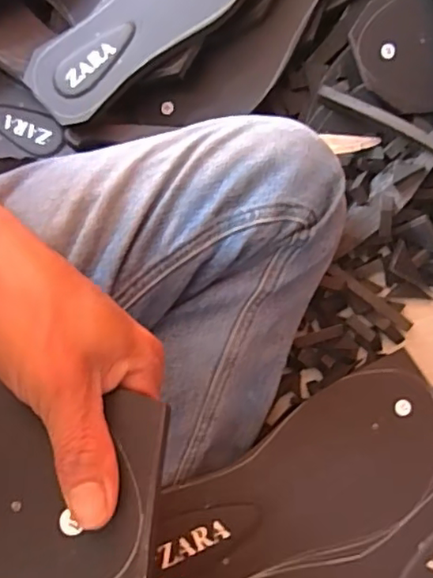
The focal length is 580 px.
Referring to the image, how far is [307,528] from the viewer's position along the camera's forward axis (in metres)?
0.384

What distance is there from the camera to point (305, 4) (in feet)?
1.516

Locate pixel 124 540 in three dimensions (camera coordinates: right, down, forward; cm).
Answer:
(-3.6, 9.9, 23.6)

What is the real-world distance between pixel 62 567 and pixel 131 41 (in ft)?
1.269

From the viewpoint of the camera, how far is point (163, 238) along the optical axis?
1.192 ft

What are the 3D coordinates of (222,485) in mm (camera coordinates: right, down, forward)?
(5, 132, 398)

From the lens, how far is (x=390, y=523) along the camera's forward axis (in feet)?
1.255

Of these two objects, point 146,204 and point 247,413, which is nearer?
point 146,204

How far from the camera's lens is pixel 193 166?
0.368m

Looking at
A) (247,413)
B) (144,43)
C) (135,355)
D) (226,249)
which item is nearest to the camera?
(135,355)

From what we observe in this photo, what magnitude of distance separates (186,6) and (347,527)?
0.404 metres

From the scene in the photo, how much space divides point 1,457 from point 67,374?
0.050 metres

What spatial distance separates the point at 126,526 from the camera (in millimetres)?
237

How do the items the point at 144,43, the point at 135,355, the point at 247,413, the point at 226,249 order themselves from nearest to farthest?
the point at 135,355
the point at 226,249
the point at 247,413
the point at 144,43

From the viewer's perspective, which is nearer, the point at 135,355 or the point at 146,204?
the point at 135,355

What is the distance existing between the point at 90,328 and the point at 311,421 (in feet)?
0.745

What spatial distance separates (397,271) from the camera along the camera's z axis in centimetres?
46.7

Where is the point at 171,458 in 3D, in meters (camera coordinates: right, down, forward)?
(-0.030, 0.114, 0.399)

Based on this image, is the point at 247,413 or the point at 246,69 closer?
the point at 247,413

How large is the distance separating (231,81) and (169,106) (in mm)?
57

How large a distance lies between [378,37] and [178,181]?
22.4 cm

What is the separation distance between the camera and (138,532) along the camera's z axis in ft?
0.776

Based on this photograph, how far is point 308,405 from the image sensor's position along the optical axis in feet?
1.387
